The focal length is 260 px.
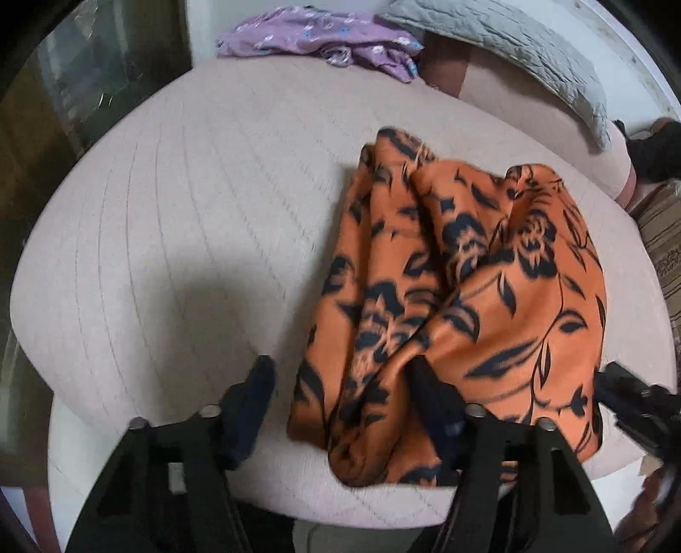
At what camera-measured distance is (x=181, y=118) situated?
0.253 metres

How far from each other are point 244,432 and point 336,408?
44 millimetres

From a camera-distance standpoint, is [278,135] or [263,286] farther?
[278,135]

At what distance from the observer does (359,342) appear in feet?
0.366

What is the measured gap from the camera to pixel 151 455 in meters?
0.049

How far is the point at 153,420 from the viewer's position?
118mm

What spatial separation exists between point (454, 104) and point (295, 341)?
0.531 metres

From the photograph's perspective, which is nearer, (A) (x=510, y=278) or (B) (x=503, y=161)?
(A) (x=510, y=278)

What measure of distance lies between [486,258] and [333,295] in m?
0.087

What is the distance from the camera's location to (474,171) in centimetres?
17.4

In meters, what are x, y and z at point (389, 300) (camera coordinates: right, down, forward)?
(0.022, 0.004, 0.118)

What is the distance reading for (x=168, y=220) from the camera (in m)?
0.175

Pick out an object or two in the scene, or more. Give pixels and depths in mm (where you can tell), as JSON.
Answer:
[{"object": "grey quilted pillow", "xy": [510, 46]}, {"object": "crumpled purple floral garment", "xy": [323, 38]}, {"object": "orange garment", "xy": [481, 297], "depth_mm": 111}, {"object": "bed", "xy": [178, 238], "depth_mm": 169}]

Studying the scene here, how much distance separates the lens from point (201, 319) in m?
0.147

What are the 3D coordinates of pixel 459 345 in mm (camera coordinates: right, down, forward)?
(52, 23, 104)

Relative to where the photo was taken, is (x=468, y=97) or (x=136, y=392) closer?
(x=136, y=392)

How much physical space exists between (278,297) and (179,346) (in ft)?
0.236

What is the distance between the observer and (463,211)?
142mm
